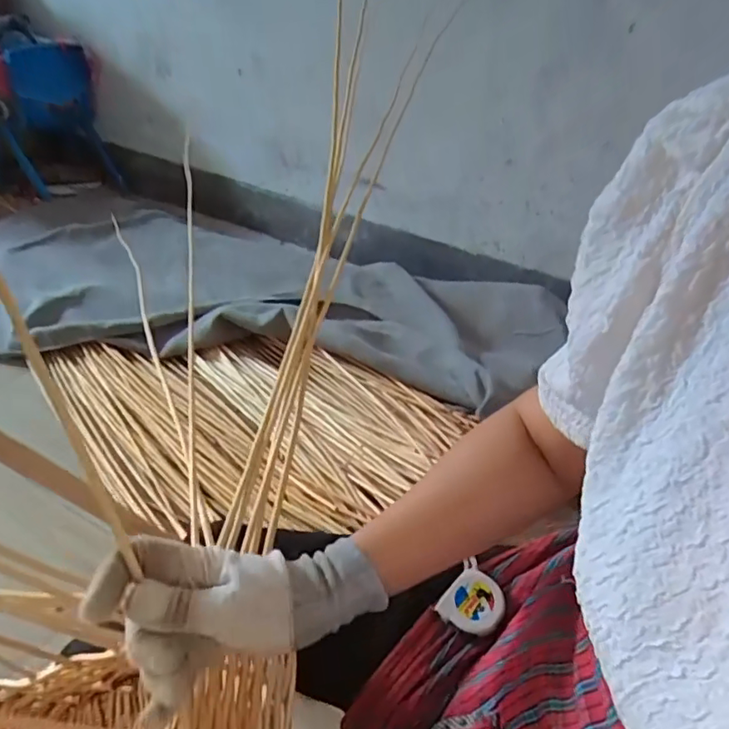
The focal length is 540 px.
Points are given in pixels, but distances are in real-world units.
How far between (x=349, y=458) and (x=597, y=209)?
0.81 metres

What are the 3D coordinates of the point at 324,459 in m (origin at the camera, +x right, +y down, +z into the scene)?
(-0.076, 0.185, 1.053)

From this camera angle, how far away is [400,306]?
1481 mm

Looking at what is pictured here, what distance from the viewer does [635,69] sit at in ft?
4.07

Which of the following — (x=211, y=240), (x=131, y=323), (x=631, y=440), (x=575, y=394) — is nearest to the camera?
(x=631, y=440)

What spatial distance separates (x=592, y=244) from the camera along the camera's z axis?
0.31 meters

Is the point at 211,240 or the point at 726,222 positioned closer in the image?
the point at 726,222

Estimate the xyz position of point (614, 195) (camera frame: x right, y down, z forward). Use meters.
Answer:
(0.134, -0.090, 0.287)

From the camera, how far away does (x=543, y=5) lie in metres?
1.16

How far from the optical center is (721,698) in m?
0.21

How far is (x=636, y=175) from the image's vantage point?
276mm

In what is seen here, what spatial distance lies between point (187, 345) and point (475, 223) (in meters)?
0.86

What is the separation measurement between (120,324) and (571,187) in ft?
3.96

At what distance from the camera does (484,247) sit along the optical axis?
63.24 inches

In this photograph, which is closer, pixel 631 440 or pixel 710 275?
pixel 710 275

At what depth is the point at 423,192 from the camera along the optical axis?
60.83 inches

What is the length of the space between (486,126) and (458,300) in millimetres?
455

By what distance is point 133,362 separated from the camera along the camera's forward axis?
128.1 cm

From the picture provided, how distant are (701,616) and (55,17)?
2110 millimetres

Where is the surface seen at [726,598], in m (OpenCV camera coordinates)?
(0.147, 0.095, 0.215)

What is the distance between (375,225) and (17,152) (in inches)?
47.63

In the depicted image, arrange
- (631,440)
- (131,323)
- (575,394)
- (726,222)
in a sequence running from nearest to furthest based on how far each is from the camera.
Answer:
1. (726,222)
2. (631,440)
3. (575,394)
4. (131,323)

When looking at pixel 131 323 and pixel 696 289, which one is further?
pixel 131 323
